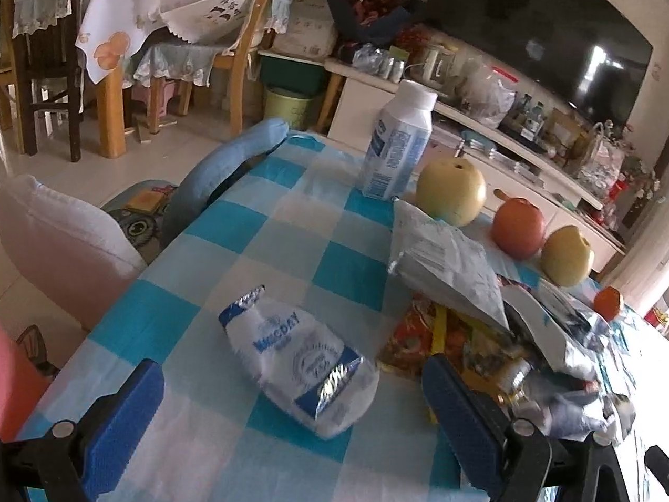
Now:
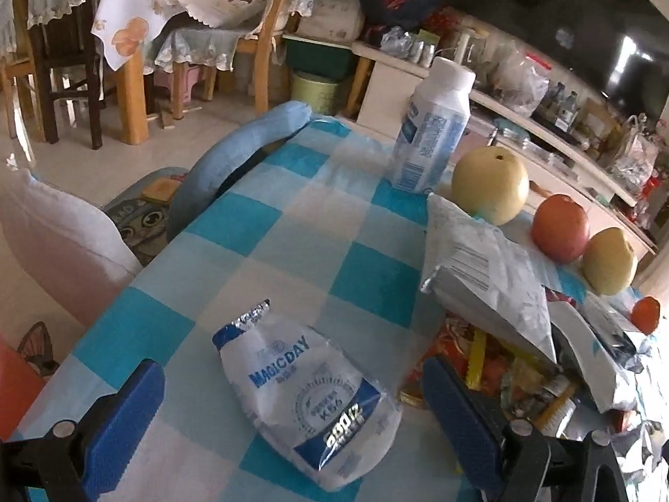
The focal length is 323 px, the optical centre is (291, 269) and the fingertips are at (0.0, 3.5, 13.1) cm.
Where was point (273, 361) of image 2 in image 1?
[271, 332]
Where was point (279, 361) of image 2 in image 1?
[276, 333]
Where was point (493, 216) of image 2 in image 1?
[453, 218]
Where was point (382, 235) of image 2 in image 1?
[354, 235]
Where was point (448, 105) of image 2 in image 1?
[412, 122]
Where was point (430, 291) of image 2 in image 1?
[396, 273]
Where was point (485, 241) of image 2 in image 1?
[442, 235]
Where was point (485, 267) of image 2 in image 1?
[441, 254]
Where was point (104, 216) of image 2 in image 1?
[110, 218]
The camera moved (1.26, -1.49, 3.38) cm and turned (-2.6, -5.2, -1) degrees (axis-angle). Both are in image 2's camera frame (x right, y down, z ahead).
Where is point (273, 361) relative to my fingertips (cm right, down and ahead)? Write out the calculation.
Same point in image 1: (271, 332)
Lens distortion: small
Without the rotation = (271, 332) rotated by (2.6, 5.2, 1) degrees = (299, 317)
Parallax in y = 317 - 361 = -44 px
Pixels from centre = 317 - 269 = 48 px
Depth = (focal length · move down - pixels from centre · move ahead) / parallax = (323 · (-1.49) - 48 · 3.38) / (-44) = (-481.27 - 162.24) / (-44) = -643.51 / (-44) = 14.6 cm
Right of the camera = (x - centre x) · depth / focal length = (273 - 291) · 14.6 / 323 = -0.8 cm
Down from the camera = (y - centre y) · depth / focal length = (361 - 269) · 14.6 / 323 = 4.2 cm
Offset = (right, down, depth) - fingertips = (-0.8, 4.2, 14.6) - (0.0, 3.5, 13.1) = (-0.8, 0.7, 1.5) cm
Is that point where the fingertips would close? maybe
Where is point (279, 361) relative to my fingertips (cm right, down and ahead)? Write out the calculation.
Same point in image 1: (276, 333)
Lens distortion: small
Without the rotation = (276, 333) rotated by (2.6, 5.2, 1) degrees = (304, 318)
Parallax in y = 318 - 361 = -43 px
Pixels from centre = 318 - 269 = 49 px
Depth = (focal length · move down - pixels from centre · move ahead) / parallax = (323 · (-1.49) - 49 · 3.38) / (-43) = (-481.27 - 165.62) / (-43) = -646.89 / (-43) = 15.0 cm
Right of the camera = (x - centre x) · depth / focal length = (279 - 291) · 15.0 / 323 = -0.6 cm
Down from the camera = (y - centre y) · depth / focal length = (361 - 269) · 15.0 / 323 = 4.3 cm
Offset = (right, down, depth) - fingertips = (-0.6, 4.3, 15.0) - (0.0, 3.5, 13.1) = (-0.6, 0.8, 1.9) cm
Is that point where the fingertips would close? no
